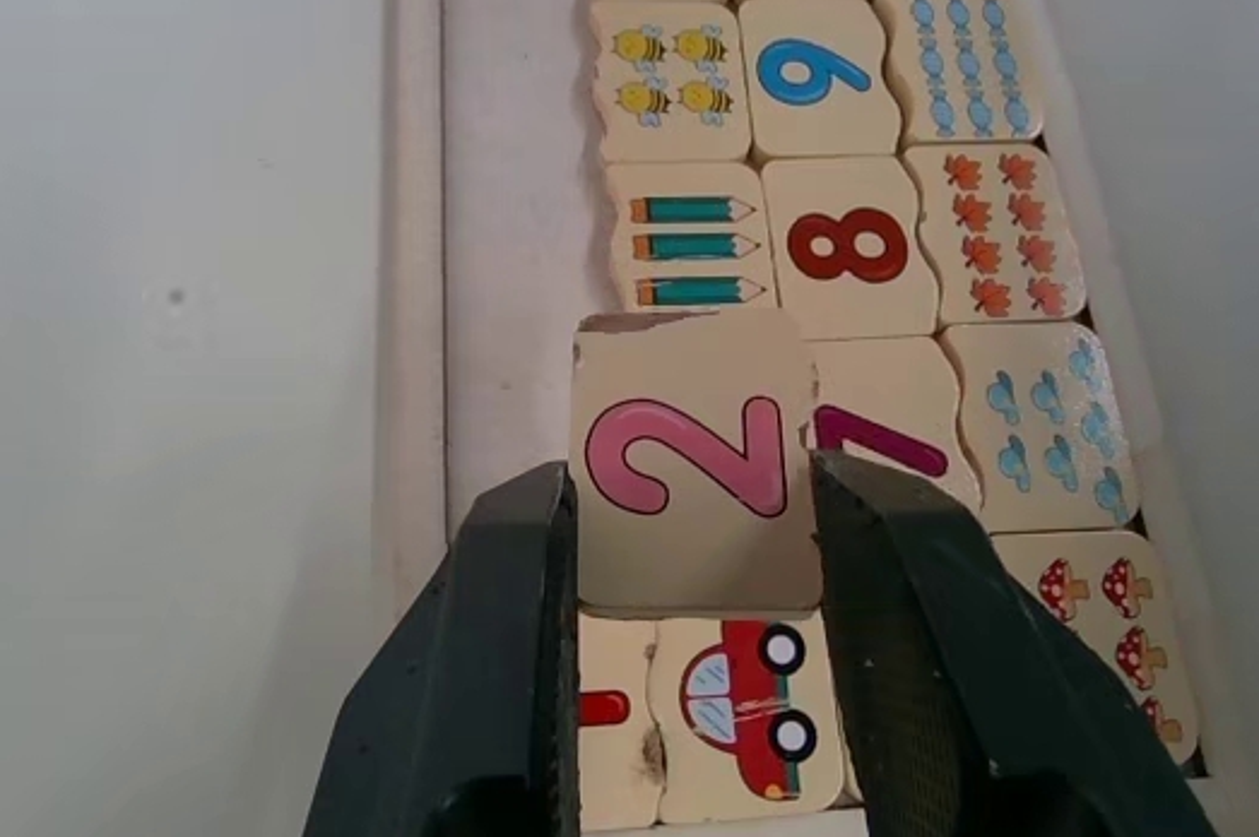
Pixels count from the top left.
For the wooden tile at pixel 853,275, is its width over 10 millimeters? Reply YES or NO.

YES

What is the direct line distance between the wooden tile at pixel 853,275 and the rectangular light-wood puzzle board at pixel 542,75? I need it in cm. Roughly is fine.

About 7 centimeters.

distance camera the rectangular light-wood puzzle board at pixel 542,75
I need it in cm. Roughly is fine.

Its depth is about 18 centimeters.

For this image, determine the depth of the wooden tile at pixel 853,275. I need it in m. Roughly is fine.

0.16 meters or so.

